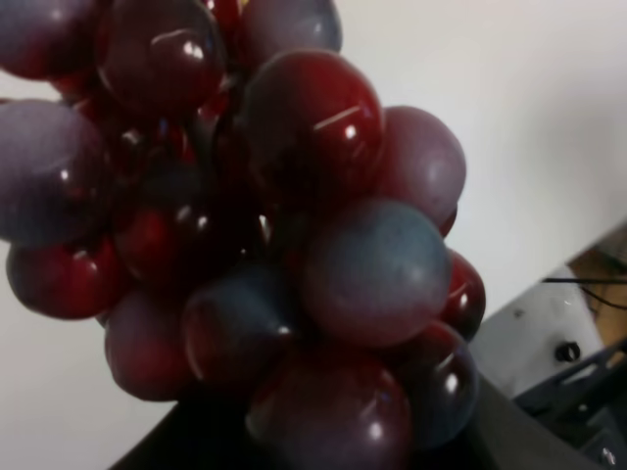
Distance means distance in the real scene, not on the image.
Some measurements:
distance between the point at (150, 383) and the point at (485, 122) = 38.4 cm
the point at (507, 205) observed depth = 44.5 cm
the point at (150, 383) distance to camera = 9.1 cm
